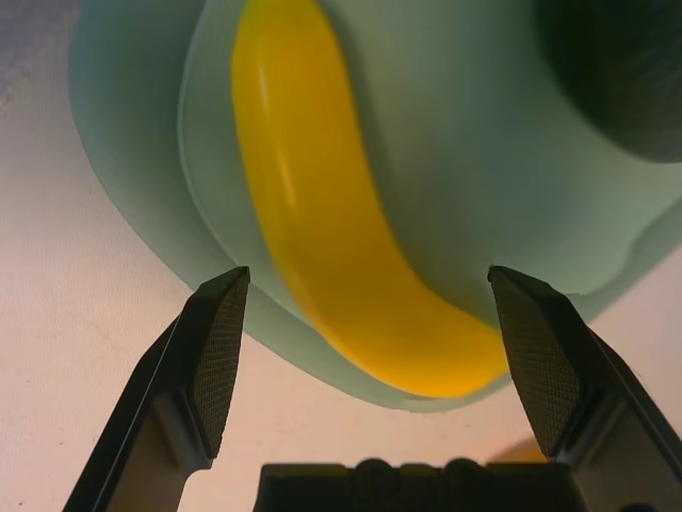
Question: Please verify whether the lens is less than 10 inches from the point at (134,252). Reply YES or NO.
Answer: YES

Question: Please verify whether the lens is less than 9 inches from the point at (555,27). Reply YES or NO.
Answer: YES

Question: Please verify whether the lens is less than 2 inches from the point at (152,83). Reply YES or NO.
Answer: NO

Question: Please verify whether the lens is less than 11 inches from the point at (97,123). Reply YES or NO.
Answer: YES

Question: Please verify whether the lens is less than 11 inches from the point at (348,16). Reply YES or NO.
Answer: YES

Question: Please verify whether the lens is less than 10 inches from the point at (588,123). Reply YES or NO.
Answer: YES

